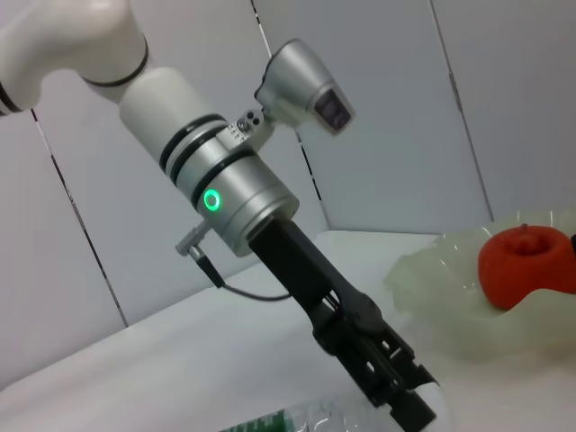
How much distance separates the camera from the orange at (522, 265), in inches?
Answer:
About 18.4 inches.
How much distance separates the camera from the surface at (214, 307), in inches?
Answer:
About 32.3 inches.
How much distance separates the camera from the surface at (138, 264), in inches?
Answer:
About 35.1 inches.
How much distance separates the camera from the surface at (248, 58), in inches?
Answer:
About 37.8 inches.
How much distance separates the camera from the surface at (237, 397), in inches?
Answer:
About 20.4 inches.
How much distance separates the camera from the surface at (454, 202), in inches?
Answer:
About 28.9 inches.
